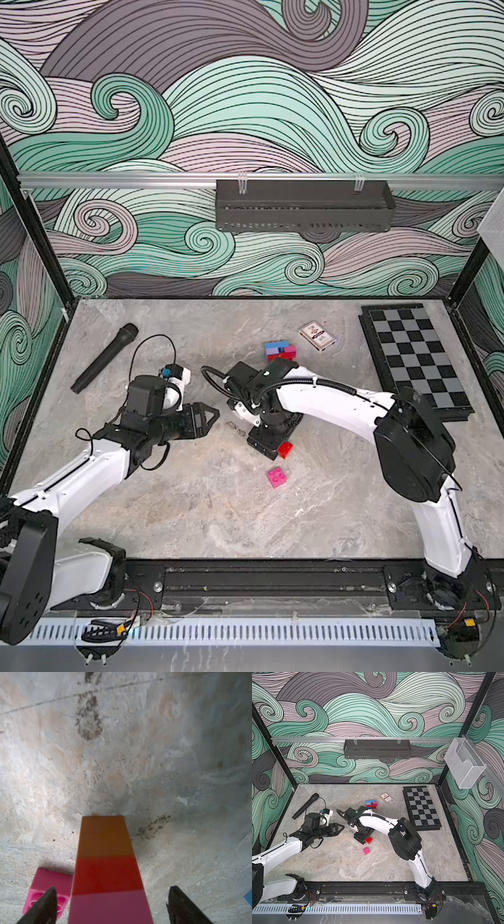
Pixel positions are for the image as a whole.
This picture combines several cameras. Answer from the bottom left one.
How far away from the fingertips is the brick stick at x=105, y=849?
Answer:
1.1 in
